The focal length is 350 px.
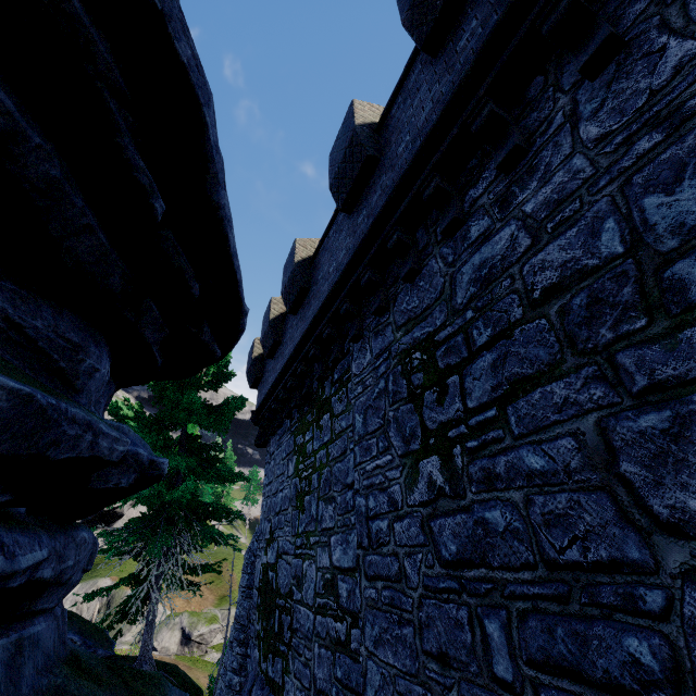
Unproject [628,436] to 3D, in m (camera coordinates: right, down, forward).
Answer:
(1.93, 0.61, 2.40)

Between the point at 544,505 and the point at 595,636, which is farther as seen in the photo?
the point at 544,505

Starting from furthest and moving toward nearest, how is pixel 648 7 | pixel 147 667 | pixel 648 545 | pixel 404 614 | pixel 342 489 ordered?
pixel 147 667
pixel 342 489
pixel 404 614
pixel 648 7
pixel 648 545

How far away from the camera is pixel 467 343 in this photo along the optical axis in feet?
13.4

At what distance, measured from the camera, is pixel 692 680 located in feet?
6.26

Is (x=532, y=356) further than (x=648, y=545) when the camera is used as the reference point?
Yes

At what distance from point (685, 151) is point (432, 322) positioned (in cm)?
285

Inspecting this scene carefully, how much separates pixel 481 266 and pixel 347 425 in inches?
156

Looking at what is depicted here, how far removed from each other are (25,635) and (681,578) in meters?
4.72

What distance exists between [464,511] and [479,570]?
20.4 inches

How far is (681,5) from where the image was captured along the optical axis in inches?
103

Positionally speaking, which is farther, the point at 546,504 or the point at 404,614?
the point at 404,614

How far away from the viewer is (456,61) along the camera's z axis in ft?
14.9

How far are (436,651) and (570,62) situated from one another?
614 centimetres

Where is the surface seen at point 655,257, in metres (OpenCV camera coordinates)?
(2.17, -0.64, 2.46)

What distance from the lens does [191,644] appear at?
32.0 meters

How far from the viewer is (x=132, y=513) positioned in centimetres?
5522

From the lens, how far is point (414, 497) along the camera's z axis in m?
4.44

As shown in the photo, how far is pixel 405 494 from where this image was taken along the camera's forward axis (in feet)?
15.2

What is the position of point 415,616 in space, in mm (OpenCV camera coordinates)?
(784, 3090, 4012)

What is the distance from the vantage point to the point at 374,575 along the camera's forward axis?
4.94 meters

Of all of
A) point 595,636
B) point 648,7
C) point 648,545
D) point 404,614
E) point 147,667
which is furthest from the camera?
point 147,667

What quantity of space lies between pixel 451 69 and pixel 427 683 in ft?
23.9
